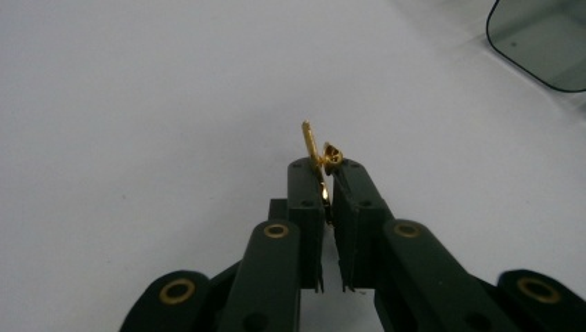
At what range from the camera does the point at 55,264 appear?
113mm

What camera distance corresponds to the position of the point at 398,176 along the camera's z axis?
5.00 inches

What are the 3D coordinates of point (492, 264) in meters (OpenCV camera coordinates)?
(0.072, 0.036, 0.107)

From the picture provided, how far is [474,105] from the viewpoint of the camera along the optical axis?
145 millimetres

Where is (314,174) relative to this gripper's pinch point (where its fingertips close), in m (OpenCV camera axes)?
(-0.003, -0.005, -0.016)

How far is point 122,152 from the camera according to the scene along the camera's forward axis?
0.138m

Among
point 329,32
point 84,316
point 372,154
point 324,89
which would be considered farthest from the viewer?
point 329,32

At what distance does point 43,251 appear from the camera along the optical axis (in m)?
0.115

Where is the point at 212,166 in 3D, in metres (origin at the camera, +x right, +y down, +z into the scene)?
(-0.036, 0.000, 0.132)

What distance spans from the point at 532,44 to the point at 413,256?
0.558ft

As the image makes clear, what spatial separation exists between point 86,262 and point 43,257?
0.017m

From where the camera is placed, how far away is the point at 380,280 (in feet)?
0.245

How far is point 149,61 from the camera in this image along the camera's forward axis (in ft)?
0.557

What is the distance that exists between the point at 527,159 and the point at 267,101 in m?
0.120

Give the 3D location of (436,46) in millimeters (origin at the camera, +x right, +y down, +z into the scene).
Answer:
(80, -68, 168)

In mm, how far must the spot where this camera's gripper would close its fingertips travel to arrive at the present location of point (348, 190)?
27

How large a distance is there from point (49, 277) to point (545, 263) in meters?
0.181

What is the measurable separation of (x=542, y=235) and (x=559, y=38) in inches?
4.85

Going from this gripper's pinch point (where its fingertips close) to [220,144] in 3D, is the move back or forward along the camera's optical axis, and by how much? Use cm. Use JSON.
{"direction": "forward", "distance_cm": 2.5}

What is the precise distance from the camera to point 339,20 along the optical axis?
0.183 meters

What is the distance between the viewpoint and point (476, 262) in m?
0.108

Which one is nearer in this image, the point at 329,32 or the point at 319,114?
the point at 319,114

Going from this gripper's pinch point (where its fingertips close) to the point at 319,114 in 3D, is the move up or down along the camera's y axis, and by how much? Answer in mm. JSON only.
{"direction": "up", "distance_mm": 33}

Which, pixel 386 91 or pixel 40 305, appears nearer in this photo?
pixel 40 305

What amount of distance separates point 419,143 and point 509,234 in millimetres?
49

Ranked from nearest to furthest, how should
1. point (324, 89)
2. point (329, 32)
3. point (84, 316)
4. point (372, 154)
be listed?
point (84, 316), point (372, 154), point (324, 89), point (329, 32)

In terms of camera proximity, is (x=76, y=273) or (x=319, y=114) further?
(x=319, y=114)
